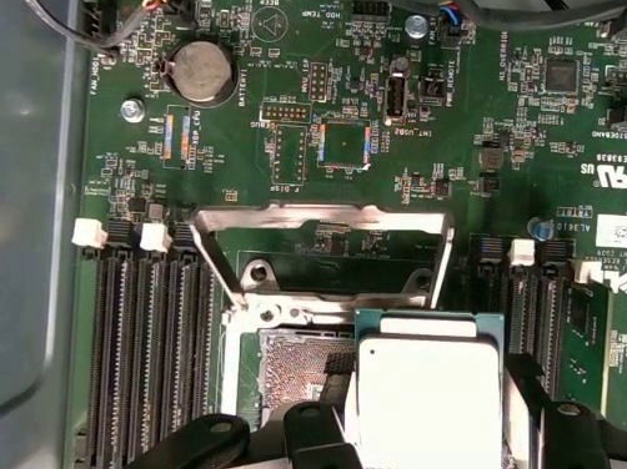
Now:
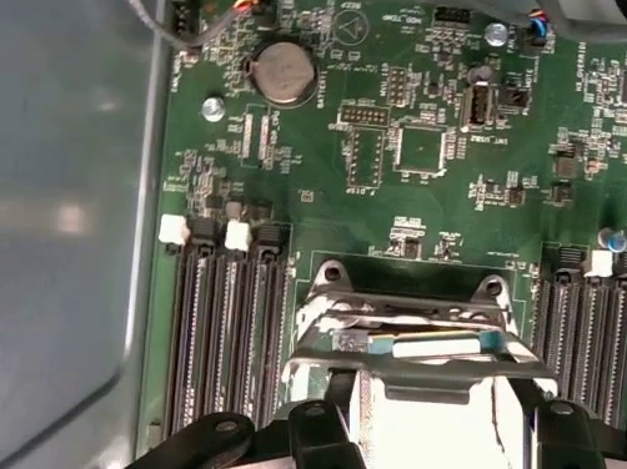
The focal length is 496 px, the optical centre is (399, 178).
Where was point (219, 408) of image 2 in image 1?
[147, 414]
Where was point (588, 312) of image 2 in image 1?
[520, 303]
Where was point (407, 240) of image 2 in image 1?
[334, 236]
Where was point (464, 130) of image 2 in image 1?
[387, 123]
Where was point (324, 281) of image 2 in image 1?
[250, 281]
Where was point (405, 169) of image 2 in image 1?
[329, 164]
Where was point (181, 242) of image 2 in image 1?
[98, 245]
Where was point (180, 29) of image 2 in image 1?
[93, 30]
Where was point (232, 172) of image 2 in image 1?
[155, 174]
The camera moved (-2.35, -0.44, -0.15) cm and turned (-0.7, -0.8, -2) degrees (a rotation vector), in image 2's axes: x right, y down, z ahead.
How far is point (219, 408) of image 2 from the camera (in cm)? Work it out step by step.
Match in image 1: (147, 414)
Lens distortion: small
With the camera's turn undone = (147, 414) rotated by (0.7, 0.8, 2) degrees = (149, 396)
Shift in x = 149 - 219 = -70 px
Pixels from centre = 149 - 399 = -250 px
Depth = (focal length × move right - pixels from centre × move ahead) / shift = (496 × (-2.35) - (-250) × (-0.15)) / (-70) = (-1165.6 - 37.5) / (-70) = -1203.1 / (-70) = 17.2 cm
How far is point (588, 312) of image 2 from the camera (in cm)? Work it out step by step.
Match in image 1: (520, 303)
Lens distortion: small
With the camera's turn undone = (520, 303) rotated by (0.7, 0.8, 2) degrees = (523, 301)
Shift in x = 523 - 588 = -65 px
Pixels from centre = 523 - 399 = 124 px
Depth = (focal length × move right - pixels from centre × move ahead) / shift = (496 × (-2.35) - 124 × (-0.15)) / (-65) = (-1165.6 - (-18.6)) / (-65) = -1147 / (-65) = 17.6 cm
